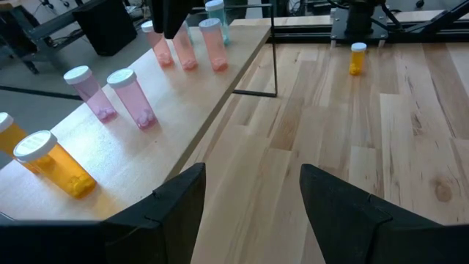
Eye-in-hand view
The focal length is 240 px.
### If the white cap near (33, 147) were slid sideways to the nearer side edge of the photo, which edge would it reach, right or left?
left

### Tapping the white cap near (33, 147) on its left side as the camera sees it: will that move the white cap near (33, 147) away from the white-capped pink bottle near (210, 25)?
no

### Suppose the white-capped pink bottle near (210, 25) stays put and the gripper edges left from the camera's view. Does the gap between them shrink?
yes

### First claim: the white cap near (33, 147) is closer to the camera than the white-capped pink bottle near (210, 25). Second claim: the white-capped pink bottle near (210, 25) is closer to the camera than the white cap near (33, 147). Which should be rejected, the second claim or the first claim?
the second claim

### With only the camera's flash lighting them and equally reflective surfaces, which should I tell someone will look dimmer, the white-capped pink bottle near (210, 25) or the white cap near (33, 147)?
the white-capped pink bottle

